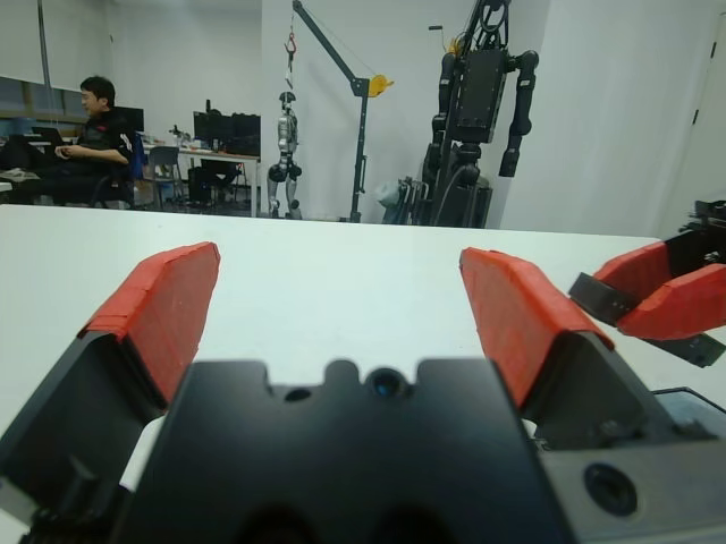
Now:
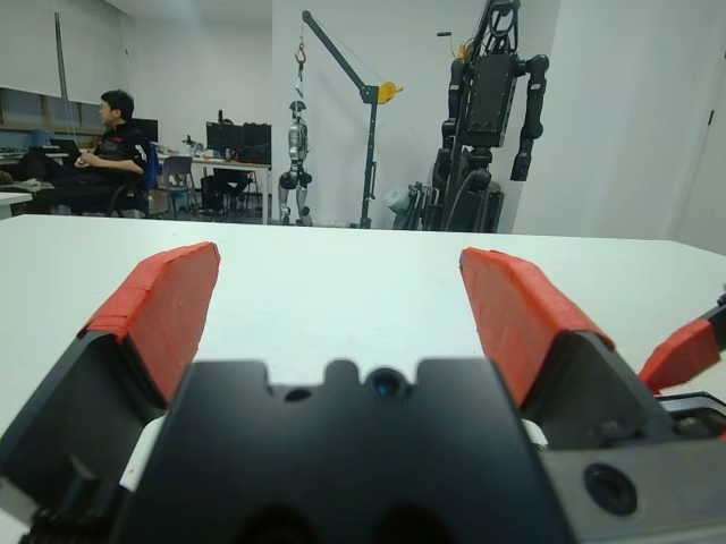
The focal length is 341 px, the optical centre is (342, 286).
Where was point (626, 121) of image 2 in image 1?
[613, 119]
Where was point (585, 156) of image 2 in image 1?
[573, 153]
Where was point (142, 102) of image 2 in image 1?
[125, 89]
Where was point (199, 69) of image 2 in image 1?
[185, 57]
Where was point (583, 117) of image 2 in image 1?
[571, 114]
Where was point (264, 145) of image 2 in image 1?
[253, 136]
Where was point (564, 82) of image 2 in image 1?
[553, 78]
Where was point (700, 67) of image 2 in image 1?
[687, 66]
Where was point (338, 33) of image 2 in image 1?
[329, 23]
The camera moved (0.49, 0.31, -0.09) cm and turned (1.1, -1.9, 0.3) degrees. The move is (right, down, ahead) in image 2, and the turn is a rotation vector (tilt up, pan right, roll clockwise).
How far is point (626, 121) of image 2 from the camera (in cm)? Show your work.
Match in image 1: (613, 119)
Lens distortion: small
With the camera's turn undone = (613, 119) rotated by (-1.1, 1.9, -0.3) degrees = (628, 121)
Parallax in x = 628 - 626 = 2 px, too small to triangulate
Depth by eye ≈ 204.4 cm
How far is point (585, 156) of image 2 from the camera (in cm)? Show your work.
Match in image 1: (573, 153)
Lens distortion: small
With the camera's turn undone = (573, 153) rotated by (-1.1, 1.9, -0.3) degrees = (587, 156)
Parallax in x = 587 - 585 = 2 px, too small to triangulate
Depth by eye ≈ 213.1 cm
